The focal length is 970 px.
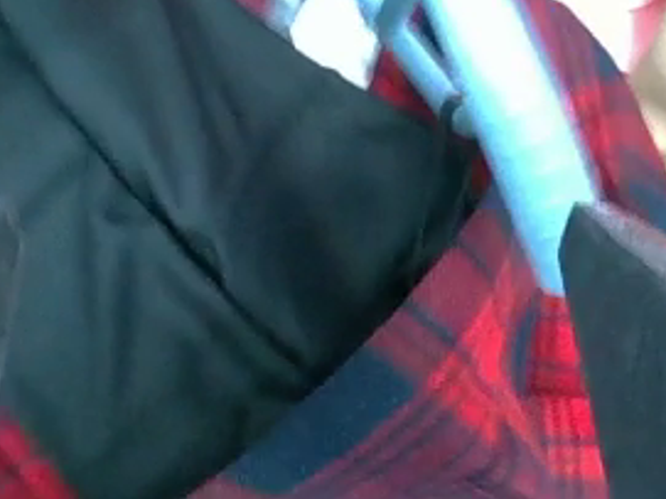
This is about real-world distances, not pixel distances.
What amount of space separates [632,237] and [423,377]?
99 mm

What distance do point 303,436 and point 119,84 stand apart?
144 millimetres

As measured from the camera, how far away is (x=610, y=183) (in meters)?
0.356

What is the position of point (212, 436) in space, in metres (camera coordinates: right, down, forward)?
(-0.039, 0.059, 0.302)

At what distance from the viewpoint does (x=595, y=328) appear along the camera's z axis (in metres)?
0.139

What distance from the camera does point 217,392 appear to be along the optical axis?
0.303 metres

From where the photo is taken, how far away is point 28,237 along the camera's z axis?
0.303m

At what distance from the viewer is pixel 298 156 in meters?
0.328

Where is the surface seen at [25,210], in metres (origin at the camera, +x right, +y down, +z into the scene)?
(-0.101, -0.013, 0.304)

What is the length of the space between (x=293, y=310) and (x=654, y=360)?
7.58 inches

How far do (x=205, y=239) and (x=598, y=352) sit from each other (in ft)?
0.588

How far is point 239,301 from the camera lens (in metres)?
0.300

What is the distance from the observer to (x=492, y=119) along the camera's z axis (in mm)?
175

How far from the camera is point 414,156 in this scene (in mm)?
339

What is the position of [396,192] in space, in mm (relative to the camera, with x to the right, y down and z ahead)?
(21, -20, 334)

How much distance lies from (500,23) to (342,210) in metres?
0.158

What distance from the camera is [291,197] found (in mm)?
319

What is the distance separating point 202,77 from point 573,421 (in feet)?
0.554
